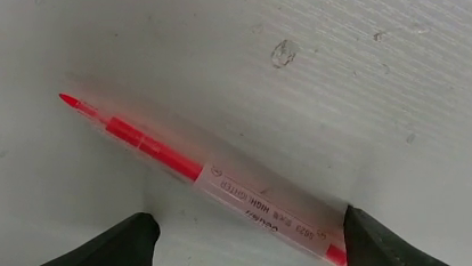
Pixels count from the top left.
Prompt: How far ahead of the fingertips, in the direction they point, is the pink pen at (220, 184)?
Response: 6 mm.

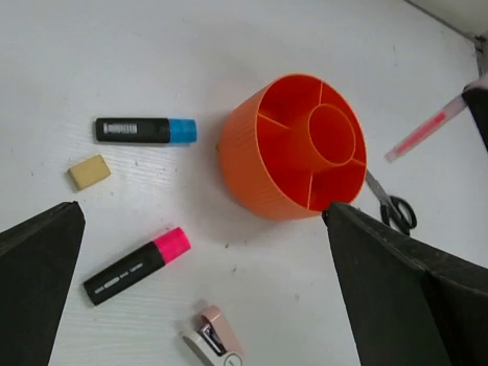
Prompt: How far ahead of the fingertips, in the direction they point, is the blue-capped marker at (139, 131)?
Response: 202 mm.

